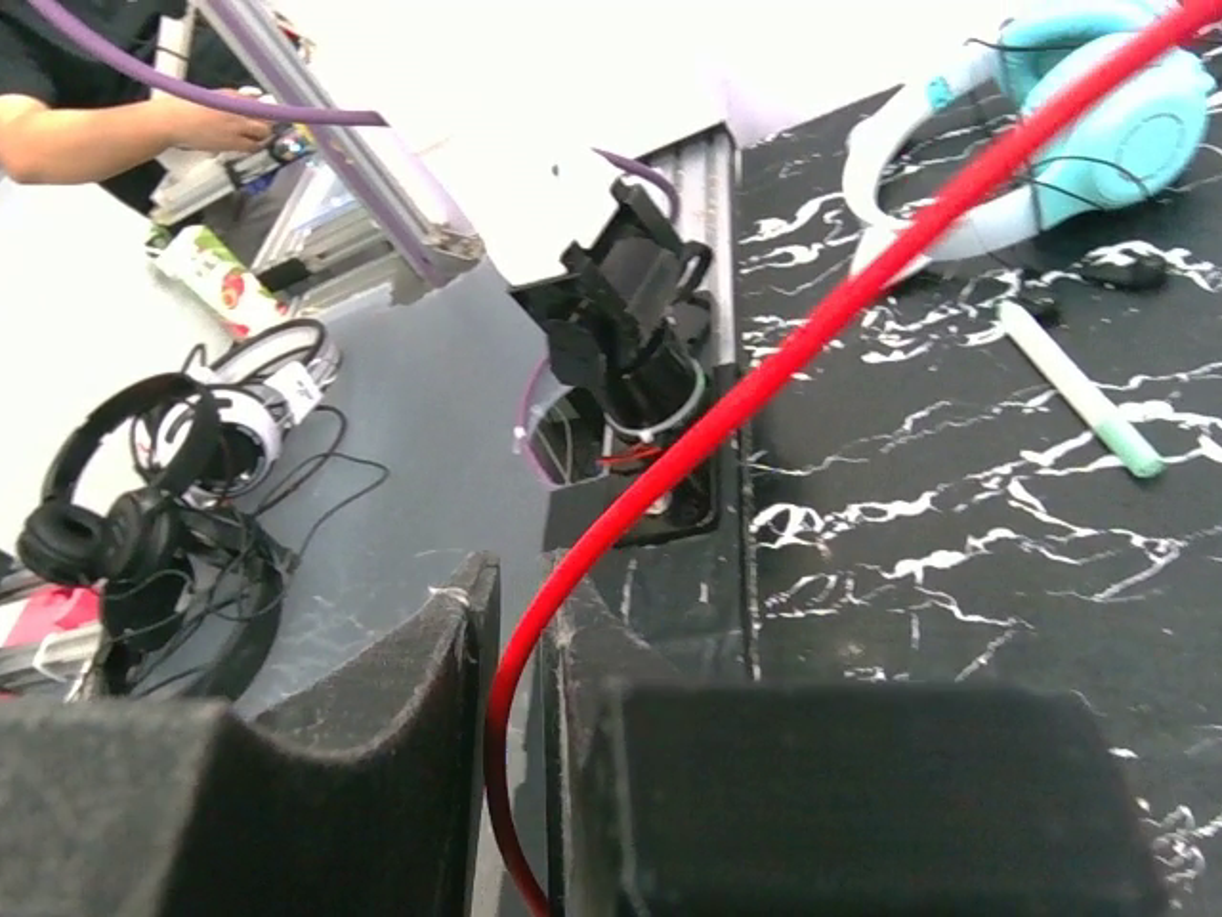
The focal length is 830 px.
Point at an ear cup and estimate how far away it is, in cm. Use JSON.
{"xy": [60, 539], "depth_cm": 61.4}
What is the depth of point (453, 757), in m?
0.09
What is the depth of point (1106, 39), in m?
0.42
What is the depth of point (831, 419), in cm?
45.8
